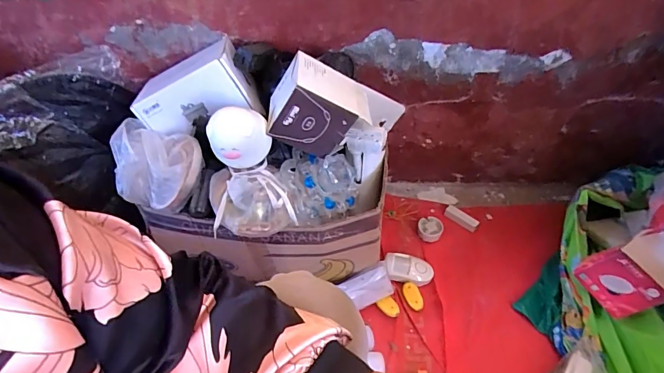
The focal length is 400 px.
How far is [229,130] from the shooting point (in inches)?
23.59

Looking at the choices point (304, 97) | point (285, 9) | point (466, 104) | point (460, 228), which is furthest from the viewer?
point (460, 228)

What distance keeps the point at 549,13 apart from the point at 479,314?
0.583 metres

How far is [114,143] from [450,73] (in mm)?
635

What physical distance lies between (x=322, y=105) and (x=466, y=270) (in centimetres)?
52.5

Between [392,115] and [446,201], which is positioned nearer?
[392,115]

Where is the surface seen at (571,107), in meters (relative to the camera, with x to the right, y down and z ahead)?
(0.513, -0.169, 0.853)

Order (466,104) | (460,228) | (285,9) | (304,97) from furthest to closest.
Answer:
(460,228) → (466,104) → (285,9) → (304,97)

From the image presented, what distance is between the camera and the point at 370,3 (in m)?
0.718

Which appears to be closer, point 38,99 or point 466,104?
point 38,99

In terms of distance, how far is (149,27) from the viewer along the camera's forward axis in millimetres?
806

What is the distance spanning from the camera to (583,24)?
717 millimetres

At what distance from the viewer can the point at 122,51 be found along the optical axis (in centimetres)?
86.3

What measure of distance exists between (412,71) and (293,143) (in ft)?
1.028

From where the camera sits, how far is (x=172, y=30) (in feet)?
2.641

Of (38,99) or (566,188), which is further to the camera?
(566,188)

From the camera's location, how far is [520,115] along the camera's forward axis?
2.896ft

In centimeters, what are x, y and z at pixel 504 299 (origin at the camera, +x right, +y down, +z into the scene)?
(35.9, 23.6, 82.9)

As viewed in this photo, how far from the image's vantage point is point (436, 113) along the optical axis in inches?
34.65

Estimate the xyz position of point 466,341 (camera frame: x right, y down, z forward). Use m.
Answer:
(0.264, 0.304, 0.782)

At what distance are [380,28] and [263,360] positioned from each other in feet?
2.124

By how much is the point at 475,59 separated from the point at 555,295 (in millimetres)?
492

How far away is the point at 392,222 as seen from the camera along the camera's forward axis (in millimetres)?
970
